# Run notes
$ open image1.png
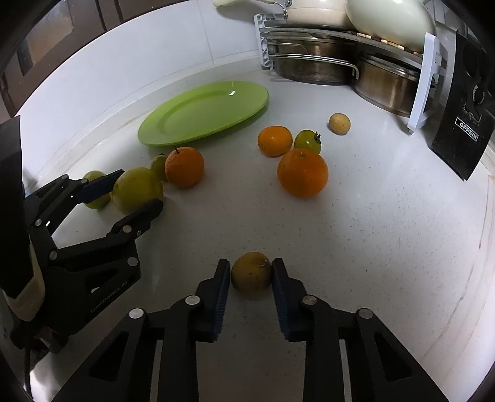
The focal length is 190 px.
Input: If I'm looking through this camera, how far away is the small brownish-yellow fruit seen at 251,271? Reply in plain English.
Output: Around 10.6 cm.
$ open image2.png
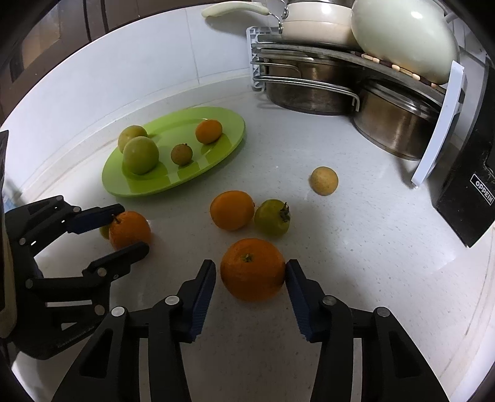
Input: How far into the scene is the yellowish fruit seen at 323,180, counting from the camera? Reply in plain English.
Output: I'd estimate 16.3 cm.
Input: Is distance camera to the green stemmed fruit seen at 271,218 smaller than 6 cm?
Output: no
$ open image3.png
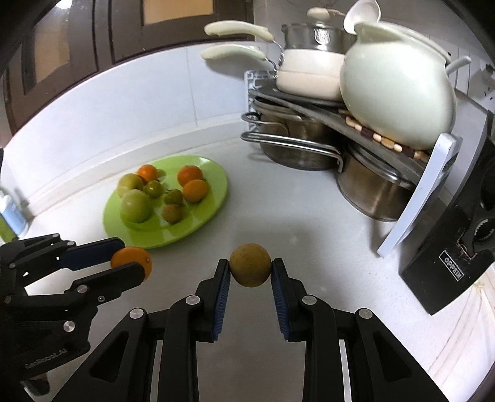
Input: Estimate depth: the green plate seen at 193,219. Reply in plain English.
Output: About 24.5 cm.
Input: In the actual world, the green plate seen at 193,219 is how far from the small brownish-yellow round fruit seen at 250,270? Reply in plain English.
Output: The distance is about 15.8 cm.
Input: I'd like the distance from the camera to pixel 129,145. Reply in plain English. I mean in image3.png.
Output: Pixel 129,145 sits about 36.3 cm away.
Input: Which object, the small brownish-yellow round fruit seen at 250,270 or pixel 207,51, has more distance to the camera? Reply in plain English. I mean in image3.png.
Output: pixel 207,51
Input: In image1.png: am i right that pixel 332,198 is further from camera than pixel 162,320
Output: yes
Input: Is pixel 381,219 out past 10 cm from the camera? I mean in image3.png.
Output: yes
